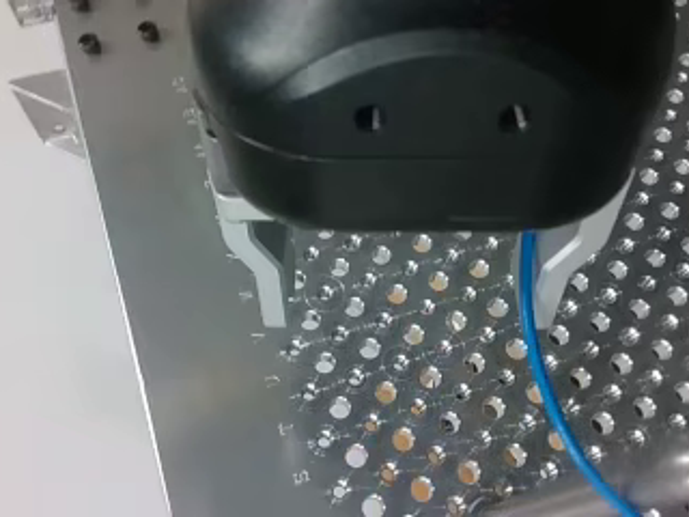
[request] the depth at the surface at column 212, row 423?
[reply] About 26.0 cm.
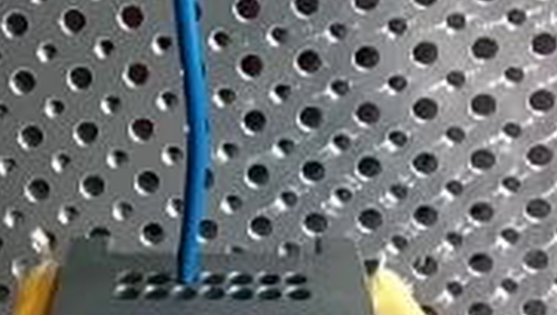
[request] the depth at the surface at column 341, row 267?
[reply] About 12.4 cm.
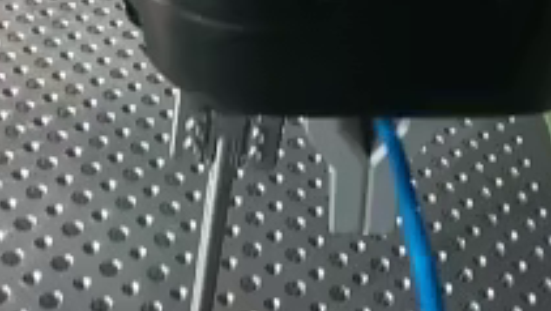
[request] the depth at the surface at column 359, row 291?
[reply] About 35.0 cm.
